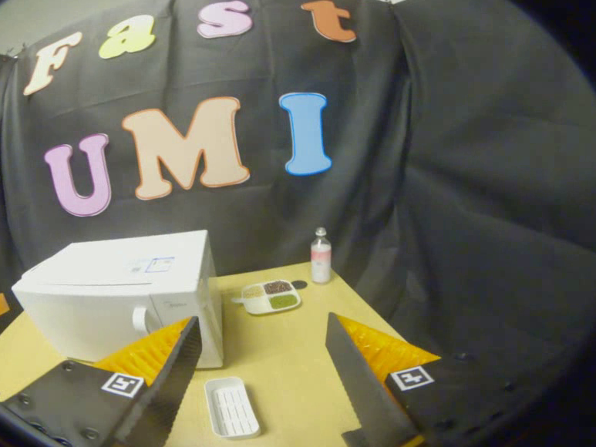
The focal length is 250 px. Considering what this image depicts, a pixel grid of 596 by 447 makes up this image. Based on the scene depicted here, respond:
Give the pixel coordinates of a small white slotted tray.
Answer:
(231, 406)

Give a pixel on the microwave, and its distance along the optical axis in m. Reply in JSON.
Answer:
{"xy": [128, 291], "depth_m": 0.305}

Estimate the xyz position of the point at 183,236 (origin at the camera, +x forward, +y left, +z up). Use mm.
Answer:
(544, 273, -39)

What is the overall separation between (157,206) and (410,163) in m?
0.88

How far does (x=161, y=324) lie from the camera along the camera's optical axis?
1.069 ft

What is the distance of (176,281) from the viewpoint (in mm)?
344

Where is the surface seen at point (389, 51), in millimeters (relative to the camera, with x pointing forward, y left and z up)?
(689, -410, 756)

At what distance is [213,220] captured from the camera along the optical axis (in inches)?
29.01

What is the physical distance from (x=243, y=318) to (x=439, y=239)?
2.173 feet

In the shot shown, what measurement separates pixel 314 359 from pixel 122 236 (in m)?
0.70

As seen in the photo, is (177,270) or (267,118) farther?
(267,118)

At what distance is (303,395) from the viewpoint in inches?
13.07

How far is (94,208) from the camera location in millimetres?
589

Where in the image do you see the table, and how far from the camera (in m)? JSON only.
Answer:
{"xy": [290, 364], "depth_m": 0.416}

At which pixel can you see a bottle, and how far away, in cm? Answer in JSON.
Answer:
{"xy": [321, 255], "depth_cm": 70.1}

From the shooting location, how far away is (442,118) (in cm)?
63.6

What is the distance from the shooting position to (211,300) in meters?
0.44

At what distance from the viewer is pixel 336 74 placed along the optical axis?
0.70 metres

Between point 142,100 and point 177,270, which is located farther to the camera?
point 142,100

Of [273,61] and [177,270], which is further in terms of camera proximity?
[273,61]

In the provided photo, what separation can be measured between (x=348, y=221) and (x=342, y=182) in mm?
161
